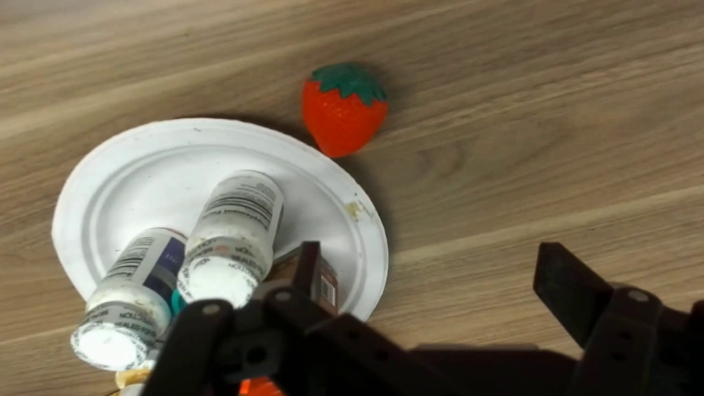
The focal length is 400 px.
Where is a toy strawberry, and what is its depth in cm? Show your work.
Pixel: (343, 113)
Opposite edges: (319, 68), (367, 142)
Span in pixels = √((367 − 319)² + (142 − 68)²) = 88 px
Real span ≈ 4.5 cm
Depth = focal length × real span ÷ span in pixels = 400 × 4.5 ÷ 88 = 20.5 cm
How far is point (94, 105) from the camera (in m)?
0.23
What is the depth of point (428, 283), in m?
0.32
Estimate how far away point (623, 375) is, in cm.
7.8
